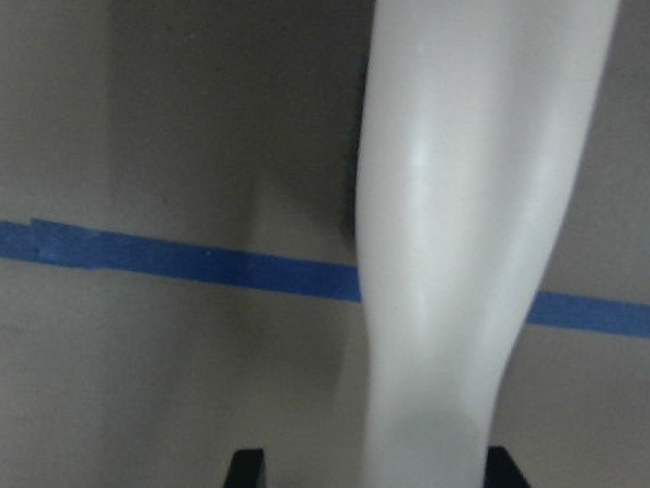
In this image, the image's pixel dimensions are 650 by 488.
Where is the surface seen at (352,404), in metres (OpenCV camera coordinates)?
(0.008, 0.045, 0.177)

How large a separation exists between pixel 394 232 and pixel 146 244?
0.081 m

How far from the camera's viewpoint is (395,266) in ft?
0.335

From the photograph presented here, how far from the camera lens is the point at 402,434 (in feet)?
0.348

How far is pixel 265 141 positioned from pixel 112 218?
0.141 ft

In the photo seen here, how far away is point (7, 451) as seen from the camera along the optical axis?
176mm

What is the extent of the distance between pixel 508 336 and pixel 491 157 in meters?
0.031

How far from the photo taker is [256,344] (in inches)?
6.68

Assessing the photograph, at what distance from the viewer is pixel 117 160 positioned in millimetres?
153

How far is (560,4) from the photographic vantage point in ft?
0.306

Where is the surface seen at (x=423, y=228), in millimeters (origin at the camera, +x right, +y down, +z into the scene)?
(15, -2, 99)

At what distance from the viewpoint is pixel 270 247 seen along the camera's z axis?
0.162 meters

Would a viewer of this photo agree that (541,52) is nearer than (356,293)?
Yes

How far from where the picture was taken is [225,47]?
0.147m

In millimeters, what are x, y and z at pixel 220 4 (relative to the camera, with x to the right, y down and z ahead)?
(-24, -54, 144)

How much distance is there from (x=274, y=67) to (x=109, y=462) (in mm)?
119

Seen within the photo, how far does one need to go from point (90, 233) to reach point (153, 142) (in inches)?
1.13

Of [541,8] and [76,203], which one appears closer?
[541,8]

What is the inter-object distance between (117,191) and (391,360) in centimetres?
8.6

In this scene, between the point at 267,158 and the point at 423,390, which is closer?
the point at 423,390

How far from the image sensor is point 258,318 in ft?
0.550
